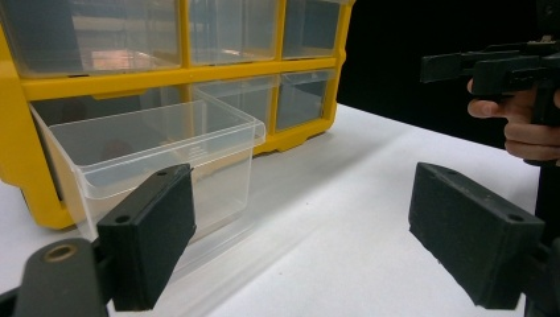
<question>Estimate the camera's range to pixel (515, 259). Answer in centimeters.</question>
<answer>6.6</answer>
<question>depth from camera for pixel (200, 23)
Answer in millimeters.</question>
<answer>261</answer>
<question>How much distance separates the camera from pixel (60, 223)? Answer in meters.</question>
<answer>0.218</answer>
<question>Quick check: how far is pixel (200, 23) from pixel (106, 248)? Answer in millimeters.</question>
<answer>246</answer>
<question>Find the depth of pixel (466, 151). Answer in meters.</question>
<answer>0.478</answer>
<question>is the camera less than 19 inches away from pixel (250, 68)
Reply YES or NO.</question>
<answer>YES</answer>
